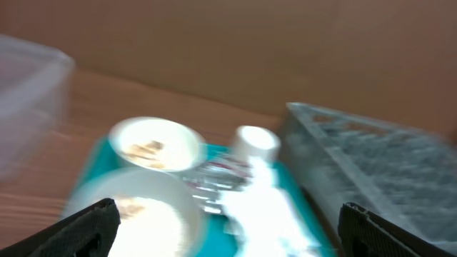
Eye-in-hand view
wrist frame vert delta from the gripper's centerline to the teal tray at (219, 245)	down: 16.8 centimeters
sideways move to the teal tray at (219, 245)	left: 1.0 centimeters
fingertips to the small white bowl at (137, 130)	29.3 centimeters
the teal tray at (219, 245) forward distance from tips along the gripper's axis	11.2 centimeters
